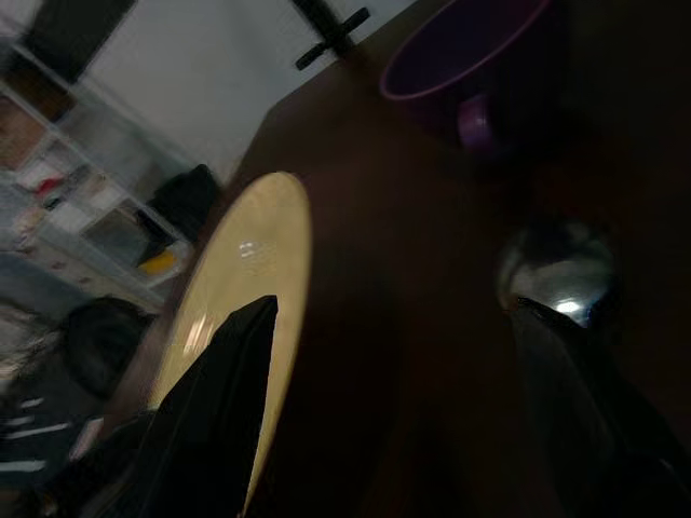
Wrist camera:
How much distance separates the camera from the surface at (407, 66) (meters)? about 0.24 m
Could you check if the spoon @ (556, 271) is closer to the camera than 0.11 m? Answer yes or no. no
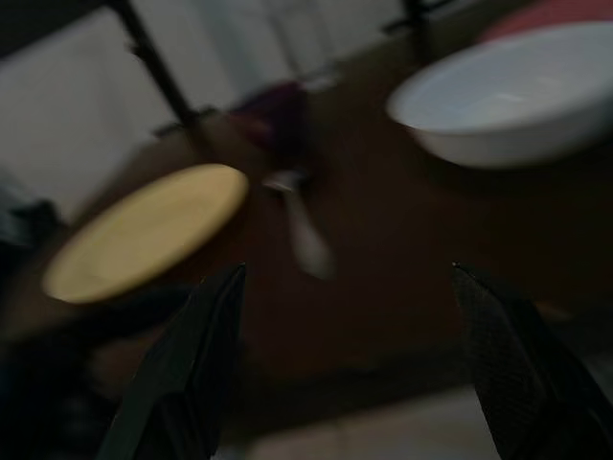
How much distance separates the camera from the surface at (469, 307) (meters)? about 0.10 m
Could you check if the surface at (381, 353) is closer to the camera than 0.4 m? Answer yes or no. yes
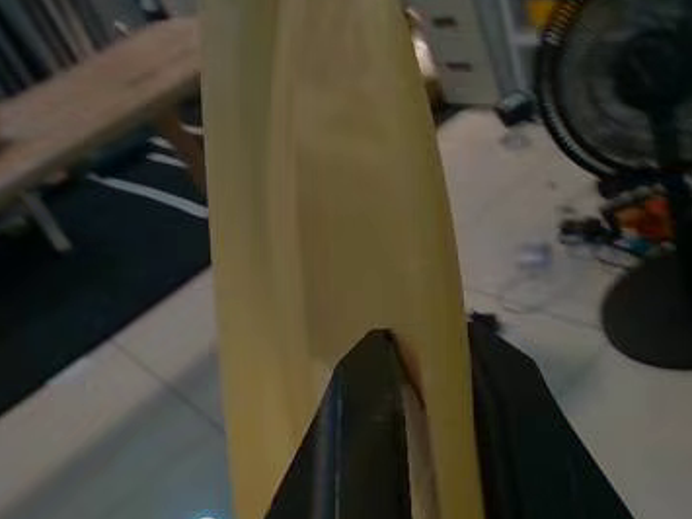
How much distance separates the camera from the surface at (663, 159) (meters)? about 1.13 m
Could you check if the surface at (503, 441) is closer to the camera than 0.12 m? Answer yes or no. yes
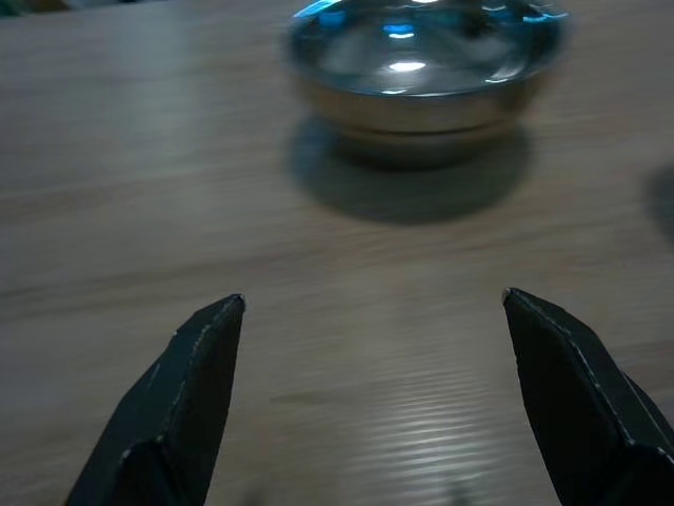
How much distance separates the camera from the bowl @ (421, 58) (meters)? about 0.28 m
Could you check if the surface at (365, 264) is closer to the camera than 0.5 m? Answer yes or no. yes
